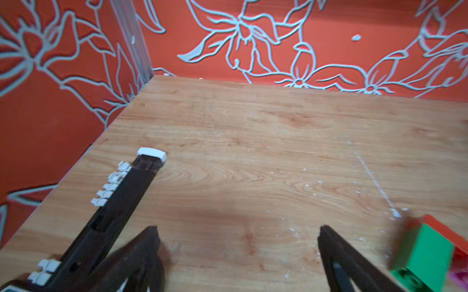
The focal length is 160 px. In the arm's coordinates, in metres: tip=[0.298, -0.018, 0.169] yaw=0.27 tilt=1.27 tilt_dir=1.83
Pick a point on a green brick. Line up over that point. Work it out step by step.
Green brick: at (423, 258)
Where the gripper would land: (232, 279)
Offset right in the image ≈ 0.231 m
Offset up in the image ≈ 0.017 m
Image right, in the arm's axes = (cos(yaw), sin(yaw)) = (cos(0.27), sin(0.27)) = (0.964, 0.267)
Image up, in the arm's axes = (-sin(yaw), cos(yaw)) = (-0.267, 0.964)
Move = offset right * image right + offset up * image up = 0.231 * (0.964, 0.267) + 0.017 * (-0.267, 0.964) = (0.218, 0.078) m
New position = tip + move = (0.298, -0.018) + (0.218, 0.078) = (0.516, 0.060) m
Distance to move = sqrt(0.218^2 + 0.078^2) = 0.232 m
Already lined up (within 0.02 m)? 0.232 >= 0.02, so no
